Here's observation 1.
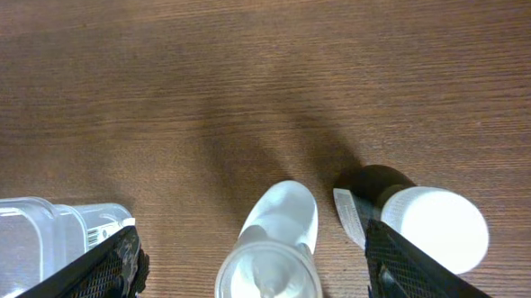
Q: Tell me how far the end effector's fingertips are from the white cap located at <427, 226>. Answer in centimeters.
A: approx 6.8 cm
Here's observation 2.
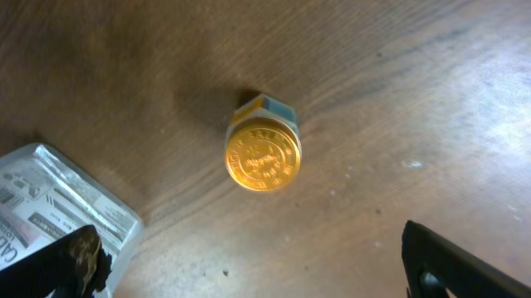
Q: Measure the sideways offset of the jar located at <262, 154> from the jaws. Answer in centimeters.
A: Best guess: 1.1 cm to the right.
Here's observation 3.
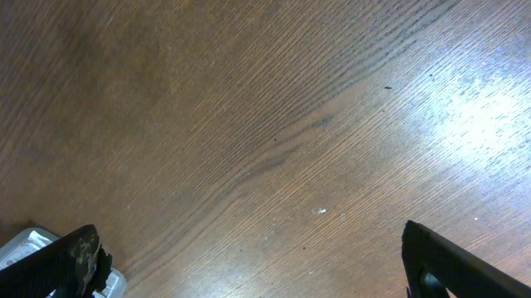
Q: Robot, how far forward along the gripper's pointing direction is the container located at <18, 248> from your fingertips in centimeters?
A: I'd say 11.5 cm.
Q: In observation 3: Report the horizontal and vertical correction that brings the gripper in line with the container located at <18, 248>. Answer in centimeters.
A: Correction is 19.4 cm to the left and 12.3 cm down.
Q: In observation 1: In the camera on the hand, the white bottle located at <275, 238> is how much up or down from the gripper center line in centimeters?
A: Move 0.5 cm up.
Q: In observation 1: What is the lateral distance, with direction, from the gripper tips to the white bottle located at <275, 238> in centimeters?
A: Roughly 1.1 cm to the right for the white bottle located at <275, 238>.
